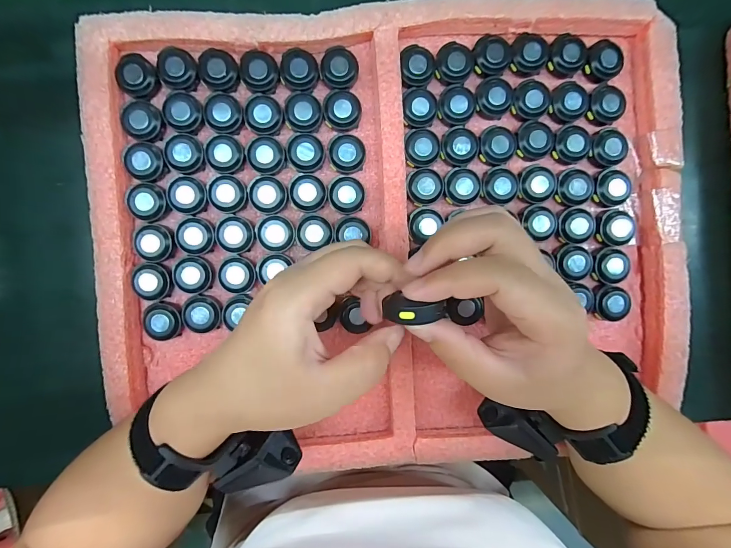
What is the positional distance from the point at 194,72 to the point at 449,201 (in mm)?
220

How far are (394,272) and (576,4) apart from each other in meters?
0.268

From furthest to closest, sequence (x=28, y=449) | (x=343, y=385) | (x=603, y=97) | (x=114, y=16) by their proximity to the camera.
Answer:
(x=28, y=449)
(x=603, y=97)
(x=114, y=16)
(x=343, y=385)

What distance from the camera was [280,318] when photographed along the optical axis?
0.527 feet

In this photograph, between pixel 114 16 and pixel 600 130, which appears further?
pixel 600 130

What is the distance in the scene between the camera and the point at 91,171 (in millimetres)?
256

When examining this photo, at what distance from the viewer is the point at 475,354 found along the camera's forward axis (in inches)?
6.86

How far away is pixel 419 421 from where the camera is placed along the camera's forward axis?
11.96 inches

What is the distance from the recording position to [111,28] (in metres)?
0.250

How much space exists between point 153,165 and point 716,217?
49.2 centimetres

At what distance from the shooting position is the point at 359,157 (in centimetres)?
27.4

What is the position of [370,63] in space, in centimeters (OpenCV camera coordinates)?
(0.3, -16.9, 28.1)

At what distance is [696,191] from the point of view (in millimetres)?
342

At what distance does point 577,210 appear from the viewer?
294 millimetres

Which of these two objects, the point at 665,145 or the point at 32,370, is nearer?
the point at 665,145

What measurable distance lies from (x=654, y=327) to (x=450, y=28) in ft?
0.963

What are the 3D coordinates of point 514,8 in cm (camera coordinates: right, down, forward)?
(11.4, -20.3, 26.9)

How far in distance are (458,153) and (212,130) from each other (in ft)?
0.641

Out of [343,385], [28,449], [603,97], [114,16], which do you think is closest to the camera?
[343,385]

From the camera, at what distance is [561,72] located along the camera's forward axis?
28.8cm

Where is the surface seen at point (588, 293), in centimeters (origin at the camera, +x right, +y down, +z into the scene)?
(18.1, 1.6, 29.3)

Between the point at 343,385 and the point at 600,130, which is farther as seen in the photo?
the point at 600,130

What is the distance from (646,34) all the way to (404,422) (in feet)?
1.198
